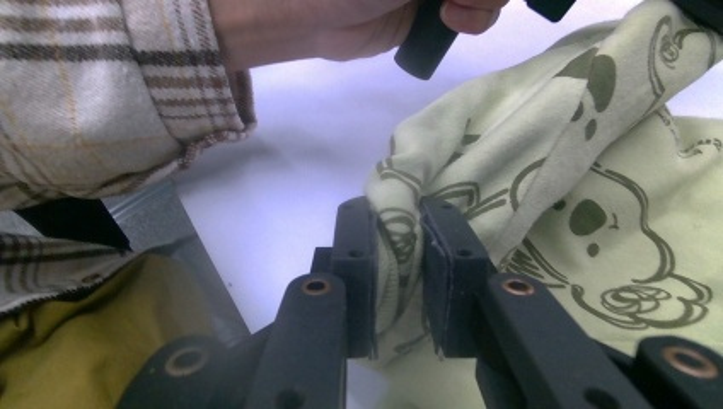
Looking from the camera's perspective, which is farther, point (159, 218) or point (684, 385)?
point (159, 218)

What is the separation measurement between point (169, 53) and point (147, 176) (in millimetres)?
89

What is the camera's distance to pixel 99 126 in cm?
19.8

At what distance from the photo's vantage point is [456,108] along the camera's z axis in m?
0.141

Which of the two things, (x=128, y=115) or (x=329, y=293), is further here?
(x=128, y=115)

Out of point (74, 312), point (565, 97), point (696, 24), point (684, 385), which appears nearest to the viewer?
point (684, 385)

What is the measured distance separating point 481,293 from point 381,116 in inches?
7.80

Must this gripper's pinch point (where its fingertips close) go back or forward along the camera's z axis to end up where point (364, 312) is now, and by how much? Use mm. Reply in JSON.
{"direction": "back", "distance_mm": 33}

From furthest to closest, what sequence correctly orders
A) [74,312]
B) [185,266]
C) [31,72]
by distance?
[185,266]
[74,312]
[31,72]

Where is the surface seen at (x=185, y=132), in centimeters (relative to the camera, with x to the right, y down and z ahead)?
(-10.4, -4.2, 21.9)

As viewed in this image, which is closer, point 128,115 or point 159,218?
point 128,115

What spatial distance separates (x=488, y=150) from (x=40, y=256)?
0.364m

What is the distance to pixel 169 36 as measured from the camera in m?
0.186

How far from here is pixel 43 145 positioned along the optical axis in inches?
7.83

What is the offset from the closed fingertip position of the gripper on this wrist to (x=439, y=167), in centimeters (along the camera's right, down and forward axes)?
(1.8, -1.9, 1.6)

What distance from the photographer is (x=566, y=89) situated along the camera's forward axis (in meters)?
0.124

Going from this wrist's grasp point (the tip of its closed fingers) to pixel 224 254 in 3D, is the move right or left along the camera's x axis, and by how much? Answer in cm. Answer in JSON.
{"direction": "left", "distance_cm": 8.5}

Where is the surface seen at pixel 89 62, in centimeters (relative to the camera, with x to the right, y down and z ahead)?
(-13.8, -7.2, 18.6)

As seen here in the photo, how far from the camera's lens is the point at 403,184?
0.108 metres

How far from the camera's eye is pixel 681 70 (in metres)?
0.143

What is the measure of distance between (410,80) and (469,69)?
0.045m

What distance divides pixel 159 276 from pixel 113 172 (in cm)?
12.1

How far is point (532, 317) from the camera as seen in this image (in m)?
0.061

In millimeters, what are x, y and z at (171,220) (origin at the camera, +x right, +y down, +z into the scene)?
(-559, 51, 1088)

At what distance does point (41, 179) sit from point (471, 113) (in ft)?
0.801

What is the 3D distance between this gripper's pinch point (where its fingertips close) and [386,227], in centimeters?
1.7

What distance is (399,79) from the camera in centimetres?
27.9
